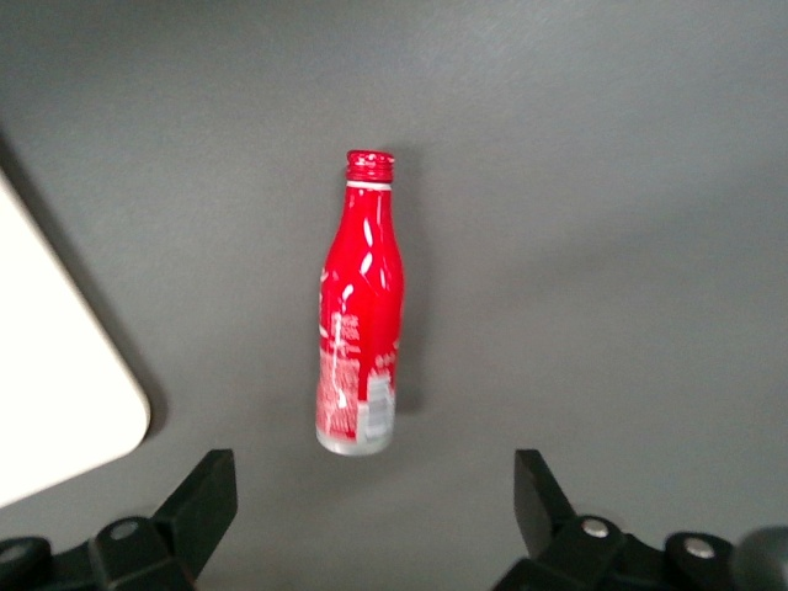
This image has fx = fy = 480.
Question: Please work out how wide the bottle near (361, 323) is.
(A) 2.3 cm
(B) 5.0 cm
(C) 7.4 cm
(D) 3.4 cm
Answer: B

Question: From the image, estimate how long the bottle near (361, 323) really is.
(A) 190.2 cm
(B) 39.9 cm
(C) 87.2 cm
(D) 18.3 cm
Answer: D

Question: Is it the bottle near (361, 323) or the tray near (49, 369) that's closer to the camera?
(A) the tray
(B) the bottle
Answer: B

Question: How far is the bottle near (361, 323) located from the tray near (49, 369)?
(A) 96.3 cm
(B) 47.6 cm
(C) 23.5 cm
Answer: C

